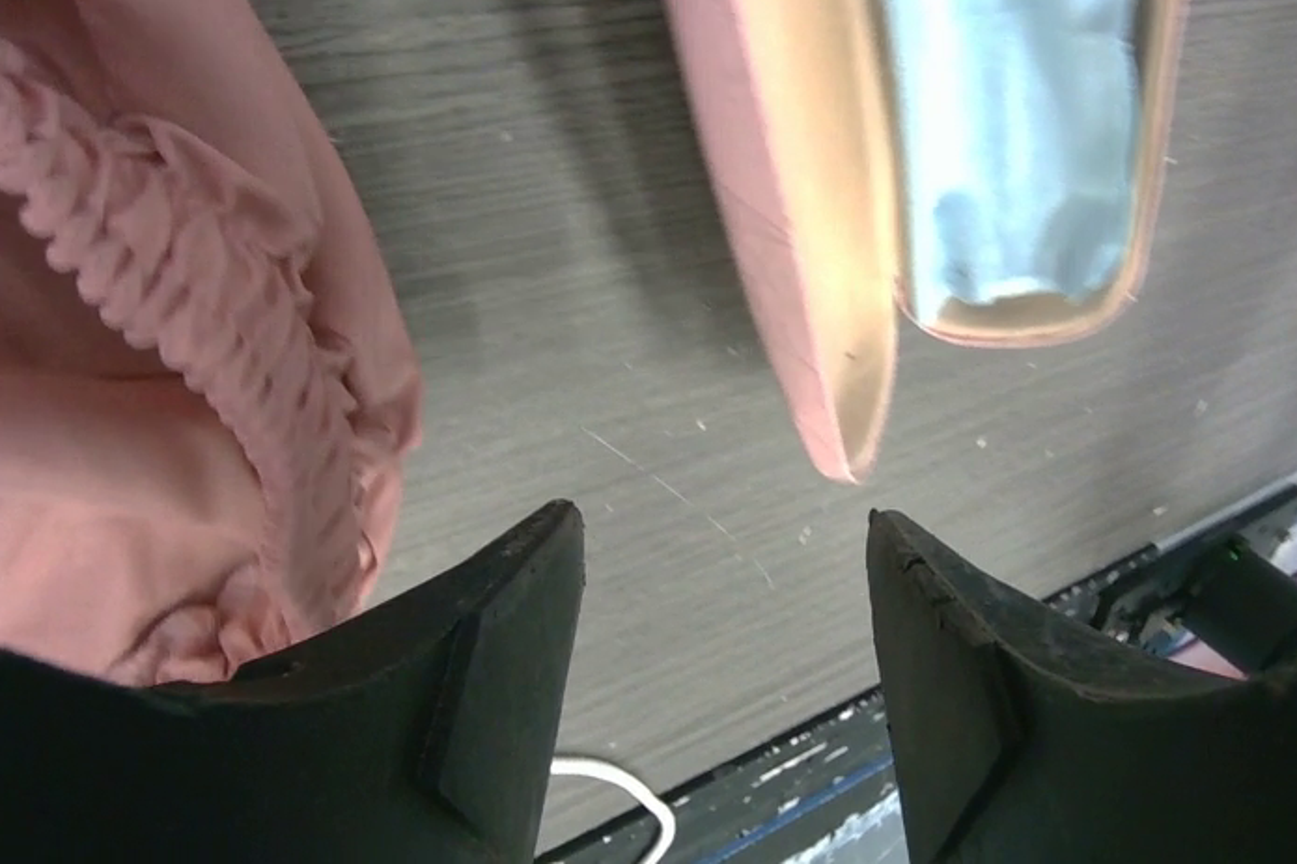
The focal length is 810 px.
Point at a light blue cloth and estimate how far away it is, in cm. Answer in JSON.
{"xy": [1012, 53], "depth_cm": 17.6}
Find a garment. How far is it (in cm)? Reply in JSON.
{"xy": [215, 323], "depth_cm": 9.4}
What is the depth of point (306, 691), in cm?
6.2
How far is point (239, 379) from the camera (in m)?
0.096
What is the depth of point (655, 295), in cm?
18.7
